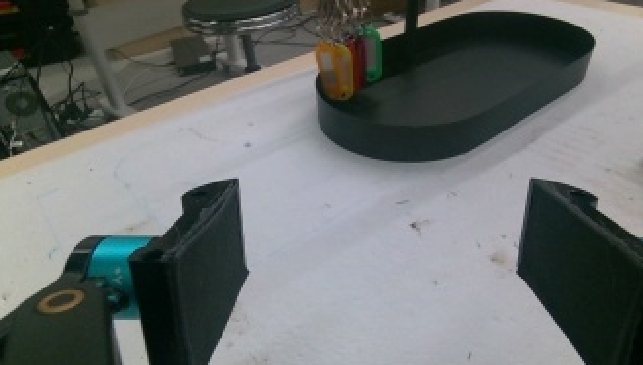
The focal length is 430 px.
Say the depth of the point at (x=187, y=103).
~41.5 centimetres
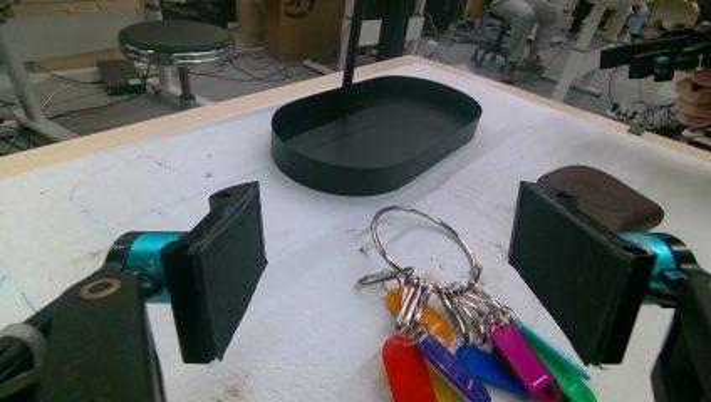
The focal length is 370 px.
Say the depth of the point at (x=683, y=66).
~41.7 centimetres
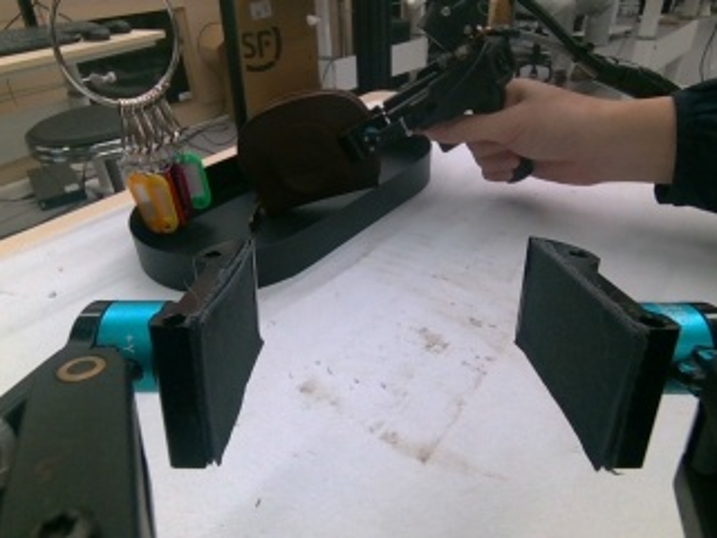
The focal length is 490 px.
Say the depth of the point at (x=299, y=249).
~33.2 centimetres
